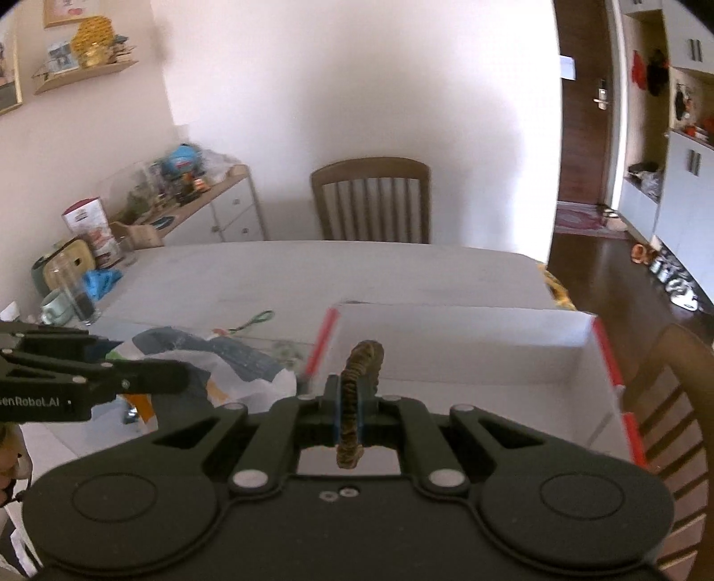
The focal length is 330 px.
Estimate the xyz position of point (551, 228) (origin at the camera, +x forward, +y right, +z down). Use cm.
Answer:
(121.4, 81.5, -26.7)

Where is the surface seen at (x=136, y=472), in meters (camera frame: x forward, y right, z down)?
(0.048, -0.044, 0.036)

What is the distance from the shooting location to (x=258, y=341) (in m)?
0.483

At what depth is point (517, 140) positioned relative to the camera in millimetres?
1050

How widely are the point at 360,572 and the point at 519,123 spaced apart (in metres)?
1.319

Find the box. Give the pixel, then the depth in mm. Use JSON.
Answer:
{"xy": [469, 353], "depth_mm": 342}

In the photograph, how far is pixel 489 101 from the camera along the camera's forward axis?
0.993 m

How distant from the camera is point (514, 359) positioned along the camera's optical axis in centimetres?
33.3

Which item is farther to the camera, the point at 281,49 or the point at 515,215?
the point at 515,215

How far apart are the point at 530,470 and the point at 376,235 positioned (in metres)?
1.326

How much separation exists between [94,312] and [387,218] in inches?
42.06

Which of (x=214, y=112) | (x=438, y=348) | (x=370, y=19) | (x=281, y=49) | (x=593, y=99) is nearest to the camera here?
(x=438, y=348)

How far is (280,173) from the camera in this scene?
4.424 feet

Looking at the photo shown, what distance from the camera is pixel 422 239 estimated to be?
1.275m

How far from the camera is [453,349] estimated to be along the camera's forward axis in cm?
34.5

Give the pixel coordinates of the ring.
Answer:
[350, 402]

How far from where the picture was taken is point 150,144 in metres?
1.147

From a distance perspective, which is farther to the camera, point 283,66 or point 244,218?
point 244,218

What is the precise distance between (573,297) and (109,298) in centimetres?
205.5
